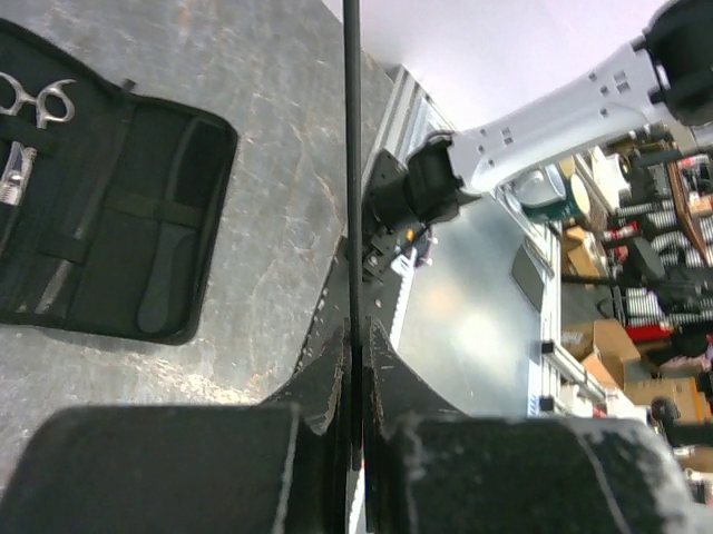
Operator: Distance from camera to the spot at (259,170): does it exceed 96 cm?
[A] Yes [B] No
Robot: [B]
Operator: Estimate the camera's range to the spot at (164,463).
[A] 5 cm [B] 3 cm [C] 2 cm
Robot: [B]
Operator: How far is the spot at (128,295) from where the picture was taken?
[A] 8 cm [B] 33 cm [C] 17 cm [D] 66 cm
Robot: [B]
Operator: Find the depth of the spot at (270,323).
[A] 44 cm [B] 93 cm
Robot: [A]
